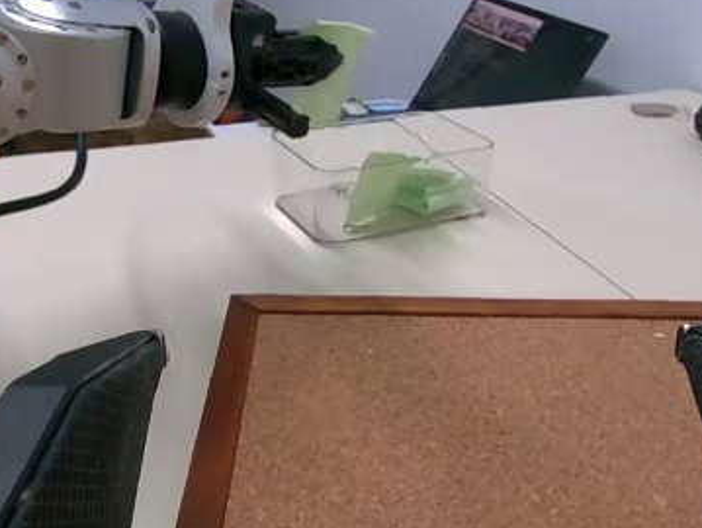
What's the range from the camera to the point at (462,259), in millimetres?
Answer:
About 525 millimetres.
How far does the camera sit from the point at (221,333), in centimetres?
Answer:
It's about 41.4 centimetres away.
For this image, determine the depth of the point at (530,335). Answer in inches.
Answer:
The point at (530,335) sits about 16.4 inches away.
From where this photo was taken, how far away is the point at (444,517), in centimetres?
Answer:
29.8 centimetres from the camera.
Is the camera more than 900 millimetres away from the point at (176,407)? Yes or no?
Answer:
no
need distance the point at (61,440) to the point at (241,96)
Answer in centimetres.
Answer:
It comes to 35.6 centimetres.
